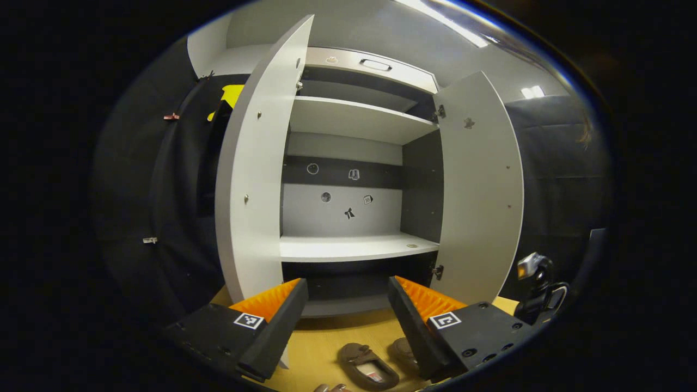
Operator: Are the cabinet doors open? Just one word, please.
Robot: Yes
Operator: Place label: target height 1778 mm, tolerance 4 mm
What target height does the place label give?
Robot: 1778 mm
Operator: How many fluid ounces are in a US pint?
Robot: 16 fluid ounces
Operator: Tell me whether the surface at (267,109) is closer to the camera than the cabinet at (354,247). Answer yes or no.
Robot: yes
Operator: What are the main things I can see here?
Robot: Open cabinet, shelves, gripper fingers, brown shoes, black curtain
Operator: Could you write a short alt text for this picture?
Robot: A fisheye view of a robot gripper with orange-lined fingers facing an open, mostly empty cabinet.
